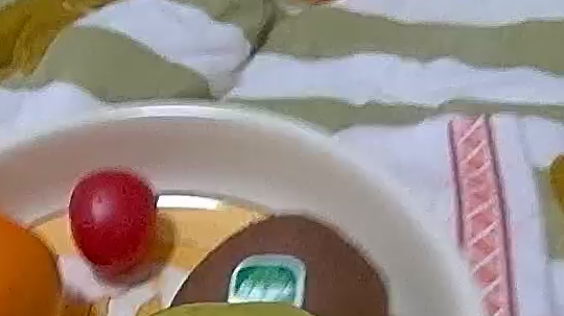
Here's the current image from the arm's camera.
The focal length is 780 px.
A gripper closing on the cherry tomato at (113, 203) needs an opening of about 1.1 inches.
From the lens, the cherry tomato at (113, 203) is about 9.7 inches away.
Straight-line distance, the kiwi at (346, 288) to the cherry tomato at (113, 203): 3.4 inches.
